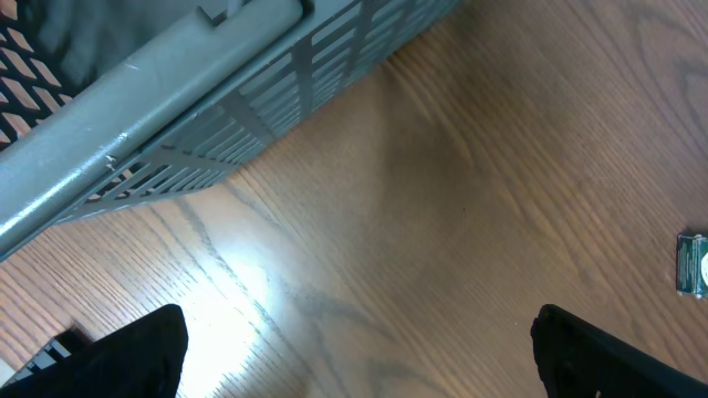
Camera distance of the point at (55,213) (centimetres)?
Around 7.9 cm.
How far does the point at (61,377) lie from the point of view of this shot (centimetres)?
Around 6.3 cm.
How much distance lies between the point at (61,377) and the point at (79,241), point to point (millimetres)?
I get 354 mm.
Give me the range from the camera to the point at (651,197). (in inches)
About 15.3 in.
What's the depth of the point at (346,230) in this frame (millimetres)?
Its depth is about 364 mm.
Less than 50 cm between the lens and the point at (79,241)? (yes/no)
Yes
